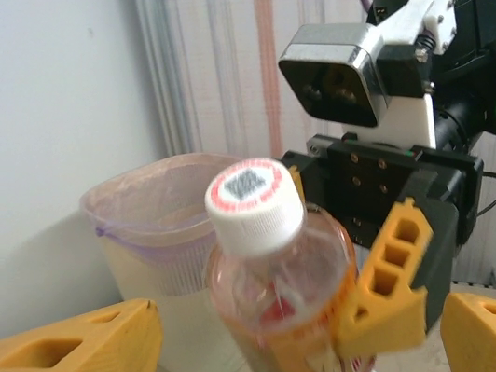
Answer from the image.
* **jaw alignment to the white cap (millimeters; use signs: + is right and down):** -13, -18
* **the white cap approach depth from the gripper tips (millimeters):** 24
